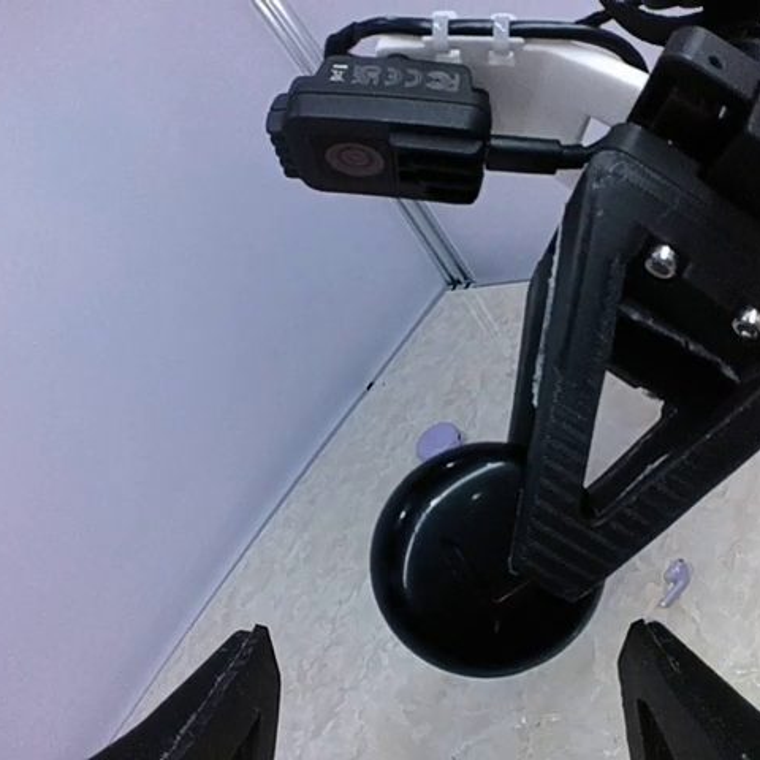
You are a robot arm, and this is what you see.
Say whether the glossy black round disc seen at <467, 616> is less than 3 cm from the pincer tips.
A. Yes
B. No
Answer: A
